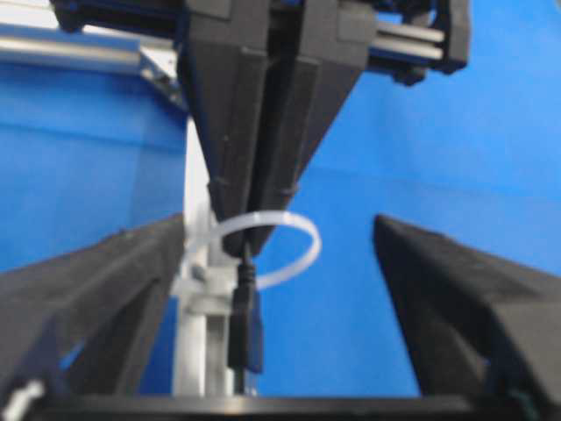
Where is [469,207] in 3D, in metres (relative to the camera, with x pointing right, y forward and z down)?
(0.111, 0.311, 0.000)

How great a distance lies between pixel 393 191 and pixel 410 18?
4.58 inches

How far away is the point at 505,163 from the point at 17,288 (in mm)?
315

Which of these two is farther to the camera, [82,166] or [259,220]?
[82,166]

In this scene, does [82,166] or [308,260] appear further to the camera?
[82,166]

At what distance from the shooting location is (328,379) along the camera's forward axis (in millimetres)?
232

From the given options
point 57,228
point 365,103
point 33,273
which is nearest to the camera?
point 33,273

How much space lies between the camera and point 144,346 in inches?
5.15

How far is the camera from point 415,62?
0.202 metres

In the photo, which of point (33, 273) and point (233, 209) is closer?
point (33, 273)

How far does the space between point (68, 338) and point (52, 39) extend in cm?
25.8

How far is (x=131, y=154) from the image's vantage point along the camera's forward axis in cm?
28.5

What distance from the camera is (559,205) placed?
0.328 meters

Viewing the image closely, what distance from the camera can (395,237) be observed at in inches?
5.30

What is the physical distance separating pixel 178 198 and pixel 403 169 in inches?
5.13

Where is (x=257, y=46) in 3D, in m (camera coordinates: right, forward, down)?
(-0.004, 0.164, -0.047)

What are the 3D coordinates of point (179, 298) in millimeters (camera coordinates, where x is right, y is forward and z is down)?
(-34, 209, 34)

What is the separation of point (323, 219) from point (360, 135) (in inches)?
2.80

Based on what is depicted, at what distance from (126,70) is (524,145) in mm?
250

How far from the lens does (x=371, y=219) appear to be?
0.291 meters

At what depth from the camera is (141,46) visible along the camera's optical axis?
30.4 centimetres

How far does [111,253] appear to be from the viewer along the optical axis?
11.1cm

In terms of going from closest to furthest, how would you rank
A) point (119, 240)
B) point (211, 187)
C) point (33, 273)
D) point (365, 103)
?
point (33, 273), point (119, 240), point (211, 187), point (365, 103)
